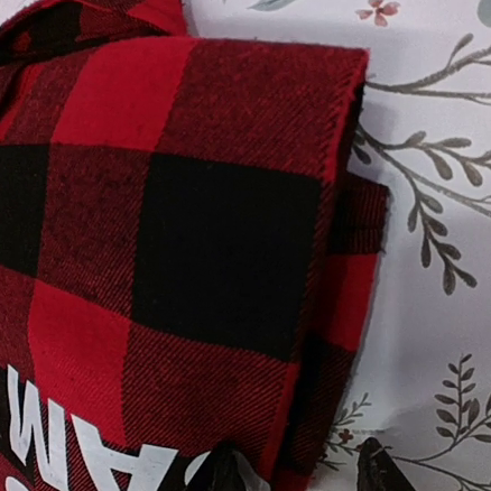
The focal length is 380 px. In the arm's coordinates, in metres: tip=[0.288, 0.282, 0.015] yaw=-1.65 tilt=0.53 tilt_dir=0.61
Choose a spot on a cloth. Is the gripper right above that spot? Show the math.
Cloth: pixel (156, 237)
Where the gripper would land: (296, 456)
Gap right in the picture ≈ -0.024 m
Gap up in the picture ≈ 0.059 m
Picture right, in the arm's axes = (cos(yaw), sin(yaw)) = (cos(-1.65), sin(-1.65)) = (-0.079, -0.997)
Picture up, in the arm's axes = (-sin(yaw), cos(yaw)) = (0.997, -0.079)
Move = gap right × picture right + gap up × picture up = -0.024 × (-0.079, -0.997) + 0.059 × (0.997, -0.079) = (0.061, 0.019) m
New position = tip + move = (0.288, 0.282) + (0.061, 0.019) = (0.349, 0.301) m
Length of the move = √(0.061² + 0.019²) = 0.064 m
Lined up (within 0.02 m)? 0.064 ≥ 0.02, so no
